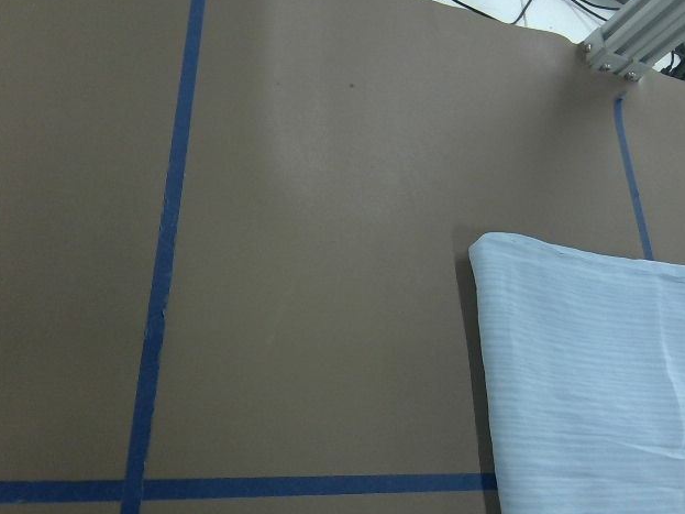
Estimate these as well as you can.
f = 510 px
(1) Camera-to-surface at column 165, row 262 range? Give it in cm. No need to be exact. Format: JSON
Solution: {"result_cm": 30}
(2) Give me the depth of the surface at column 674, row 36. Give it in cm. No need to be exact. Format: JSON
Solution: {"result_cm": 47}
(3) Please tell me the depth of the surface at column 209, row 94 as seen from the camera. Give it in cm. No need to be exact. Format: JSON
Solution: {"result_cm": 35}
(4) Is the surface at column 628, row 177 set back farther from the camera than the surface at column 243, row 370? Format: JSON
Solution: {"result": true}
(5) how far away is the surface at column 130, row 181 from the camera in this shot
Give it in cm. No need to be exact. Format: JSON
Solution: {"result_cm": 31}
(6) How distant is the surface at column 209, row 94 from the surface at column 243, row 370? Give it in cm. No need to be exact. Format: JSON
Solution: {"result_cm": 19}
